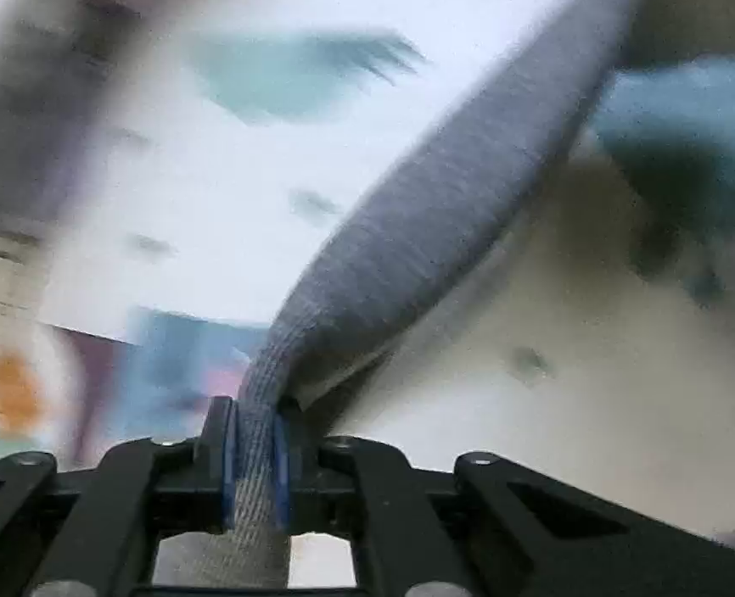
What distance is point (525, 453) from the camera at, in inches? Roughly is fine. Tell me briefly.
In camera coordinates, point (525, 453) has a depth of 15 in.
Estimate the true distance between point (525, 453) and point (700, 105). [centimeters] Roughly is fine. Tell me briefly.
The distance from point (525, 453) to point (700, 105) is 29 cm.
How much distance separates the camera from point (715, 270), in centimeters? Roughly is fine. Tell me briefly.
From the lens, point (715, 270) is about 39 cm away.
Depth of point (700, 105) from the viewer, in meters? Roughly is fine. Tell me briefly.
The range from the camera to point (700, 105) is 0.42 m.
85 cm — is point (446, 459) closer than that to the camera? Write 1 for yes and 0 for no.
1
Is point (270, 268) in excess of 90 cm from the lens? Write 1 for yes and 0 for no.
0
